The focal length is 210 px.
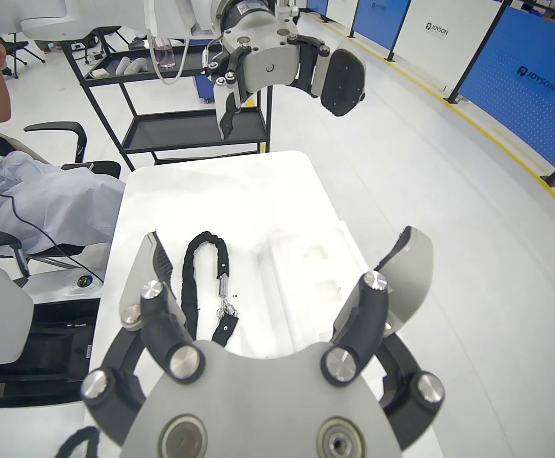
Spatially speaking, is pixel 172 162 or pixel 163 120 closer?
pixel 163 120

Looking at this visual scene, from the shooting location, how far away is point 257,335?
1.353ft

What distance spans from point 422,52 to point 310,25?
97.54 inches

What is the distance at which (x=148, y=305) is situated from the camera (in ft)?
0.249

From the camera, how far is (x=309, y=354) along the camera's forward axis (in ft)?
0.199

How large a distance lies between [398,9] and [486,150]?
248.4 cm

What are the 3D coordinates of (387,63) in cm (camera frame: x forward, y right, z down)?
(307.5, 182.3, -246.9)

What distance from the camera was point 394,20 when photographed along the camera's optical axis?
2794 millimetres

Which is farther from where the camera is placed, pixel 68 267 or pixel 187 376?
pixel 68 267

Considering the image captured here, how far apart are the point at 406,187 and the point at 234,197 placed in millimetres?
1460

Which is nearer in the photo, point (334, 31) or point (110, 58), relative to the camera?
point (110, 58)

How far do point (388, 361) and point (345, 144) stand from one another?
194.6 centimetres

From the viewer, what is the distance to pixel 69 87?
2.310m

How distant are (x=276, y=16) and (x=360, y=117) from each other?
7.298 ft

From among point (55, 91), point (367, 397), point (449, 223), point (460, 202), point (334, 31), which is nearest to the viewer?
point (367, 397)

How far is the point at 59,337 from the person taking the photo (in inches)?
24.93

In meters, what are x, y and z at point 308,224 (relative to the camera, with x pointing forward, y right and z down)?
(0.560, 0.097, 0.010)

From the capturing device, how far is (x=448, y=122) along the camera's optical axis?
7.095 ft

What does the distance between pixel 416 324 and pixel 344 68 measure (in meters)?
1.219

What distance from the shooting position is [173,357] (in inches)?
2.33

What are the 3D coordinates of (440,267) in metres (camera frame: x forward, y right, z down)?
(1.159, 0.985, 0.275)

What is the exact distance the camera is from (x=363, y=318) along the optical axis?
0.069m

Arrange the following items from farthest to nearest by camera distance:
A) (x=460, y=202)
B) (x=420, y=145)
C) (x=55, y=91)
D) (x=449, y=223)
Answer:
(x=55, y=91) > (x=420, y=145) > (x=460, y=202) > (x=449, y=223)
